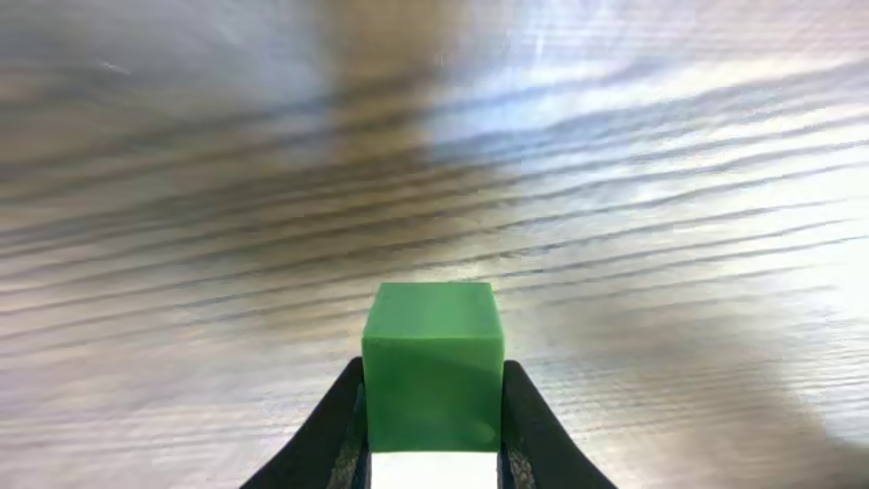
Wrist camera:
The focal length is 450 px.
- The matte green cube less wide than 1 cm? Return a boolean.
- False
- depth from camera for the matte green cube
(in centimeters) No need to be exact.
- Around 8 cm
